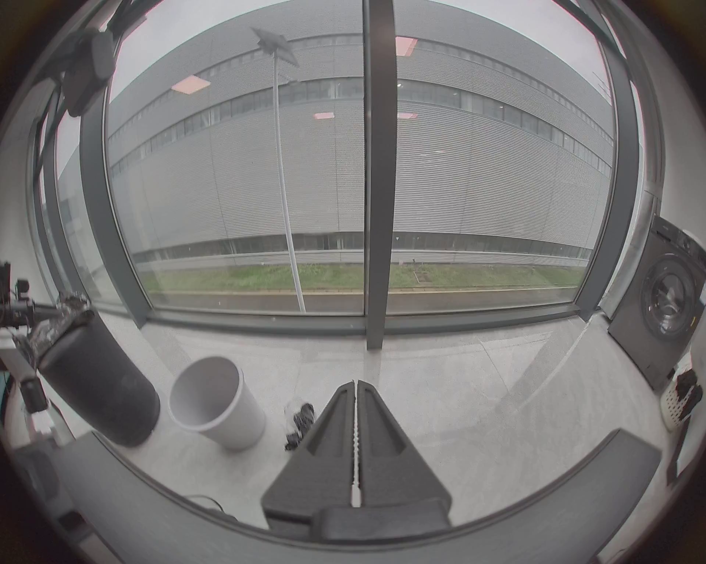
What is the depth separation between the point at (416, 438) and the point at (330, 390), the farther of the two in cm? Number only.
15.8
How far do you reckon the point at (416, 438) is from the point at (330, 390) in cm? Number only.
31.4
